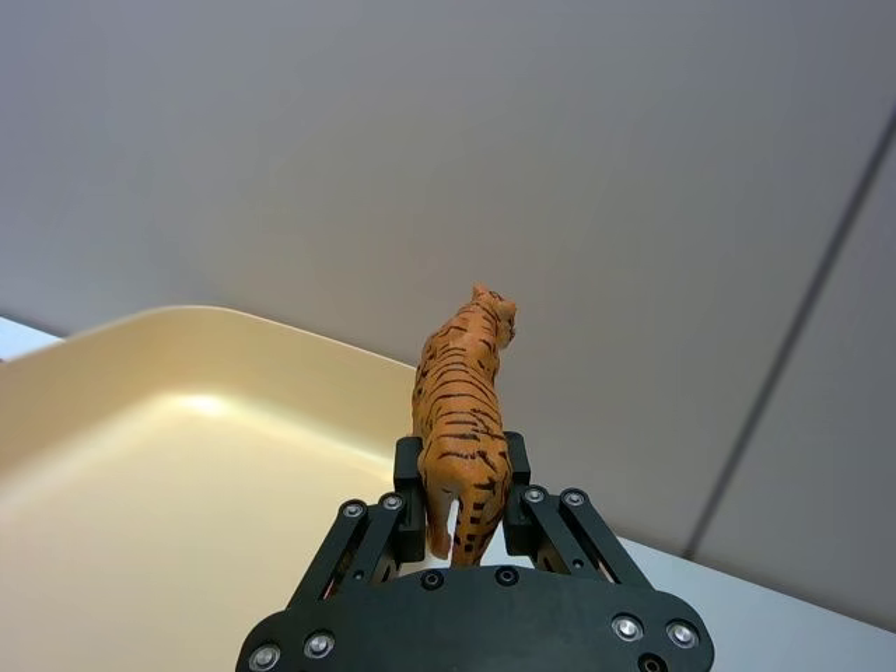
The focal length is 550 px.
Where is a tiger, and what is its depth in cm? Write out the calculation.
Pixel: (465, 406)
Edges: (412, 424), (503, 427)
Size in the image = sqrt((503 - 412)**2 + (427 - 424)**2) = 91 px
True size ~ 2.8 cm
Depth = focal length * true size / size in the image = 550 * 2.8 / 91 = 16.9 cm
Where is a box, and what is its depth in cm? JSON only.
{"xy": [170, 422], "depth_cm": 41.3}
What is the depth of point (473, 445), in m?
0.155
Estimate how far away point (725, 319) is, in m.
0.324
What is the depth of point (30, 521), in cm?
31.4
